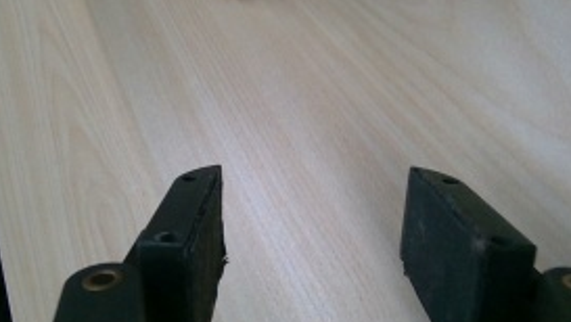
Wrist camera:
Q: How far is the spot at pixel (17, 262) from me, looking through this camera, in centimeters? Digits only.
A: 22.4
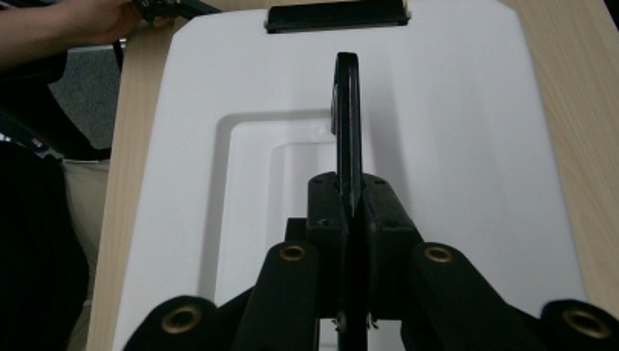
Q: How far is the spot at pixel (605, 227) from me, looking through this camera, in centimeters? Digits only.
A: 31.6
